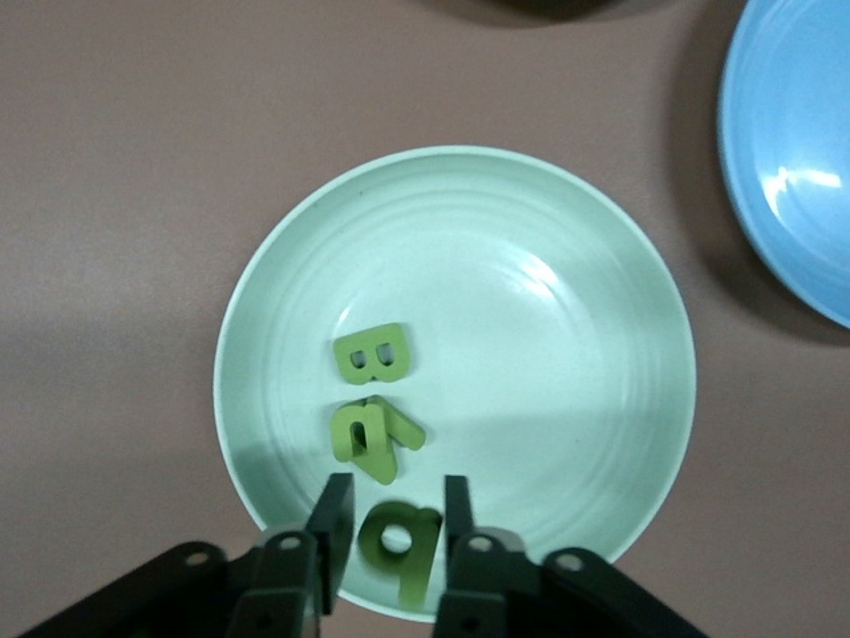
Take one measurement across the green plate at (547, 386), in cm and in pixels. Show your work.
Real size ≈ 19.4 cm
Edge pixels: (224, 320), (695, 375)
Size in the image = √((695 - 224)² + (375 - 320)²) = 474 px
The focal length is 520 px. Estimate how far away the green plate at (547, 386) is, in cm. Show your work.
Depth = focal length · real size / size in the image = 520 · 19.4 / 474 = 21.3 cm
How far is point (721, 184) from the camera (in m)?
0.24
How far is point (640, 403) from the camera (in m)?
0.23
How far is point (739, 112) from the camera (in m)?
0.22
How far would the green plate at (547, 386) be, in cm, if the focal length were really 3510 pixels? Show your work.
Depth = focal length · real size / size in the image = 3510 · 19.4 / 474 = 143.7 cm
